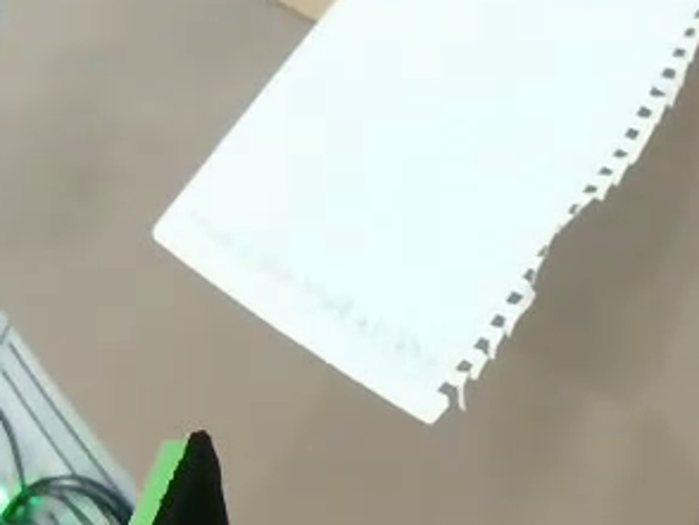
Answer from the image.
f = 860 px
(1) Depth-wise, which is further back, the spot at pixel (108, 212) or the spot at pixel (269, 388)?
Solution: The spot at pixel (108, 212) is the farther one.
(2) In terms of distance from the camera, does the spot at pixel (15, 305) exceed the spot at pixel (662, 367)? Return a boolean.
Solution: true
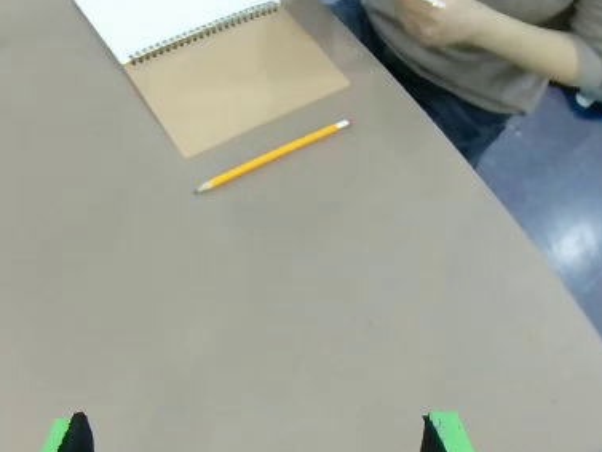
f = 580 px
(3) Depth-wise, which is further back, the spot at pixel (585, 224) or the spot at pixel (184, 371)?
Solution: The spot at pixel (585, 224) is the farther one.
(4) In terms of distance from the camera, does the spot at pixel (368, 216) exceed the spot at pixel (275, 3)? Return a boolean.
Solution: false
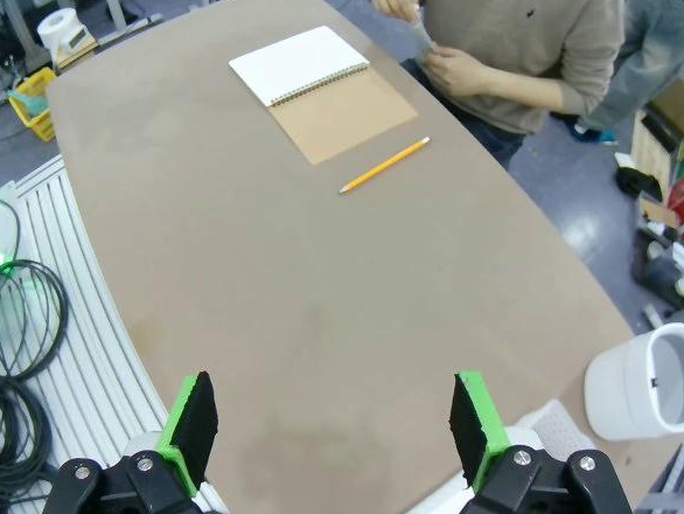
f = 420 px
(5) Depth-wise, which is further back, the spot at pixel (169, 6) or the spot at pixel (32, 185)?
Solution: The spot at pixel (169, 6) is the farther one.
